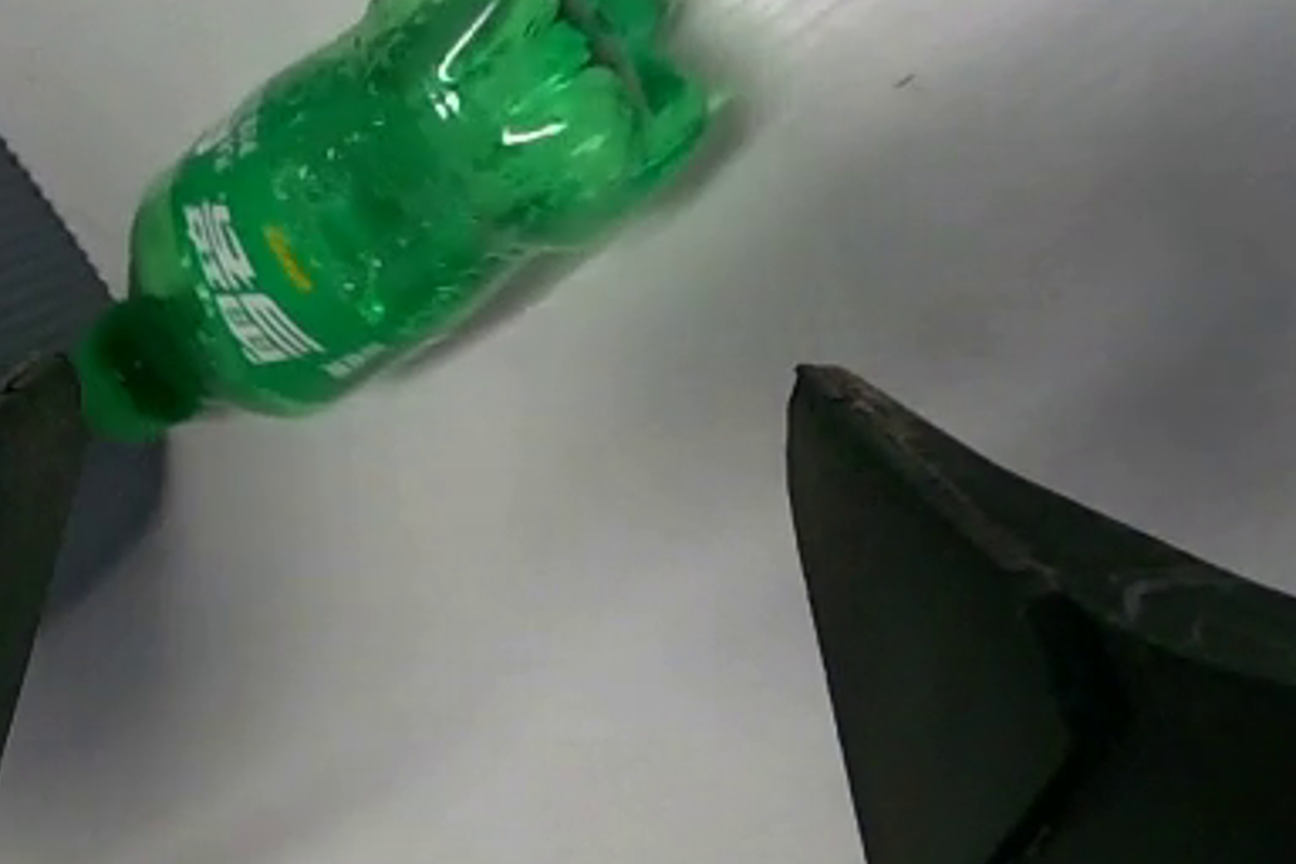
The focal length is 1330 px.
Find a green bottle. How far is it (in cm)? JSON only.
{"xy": [504, 109], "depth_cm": 22.0}
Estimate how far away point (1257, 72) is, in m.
0.216
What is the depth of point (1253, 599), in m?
0.082
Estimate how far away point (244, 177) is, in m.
0.243
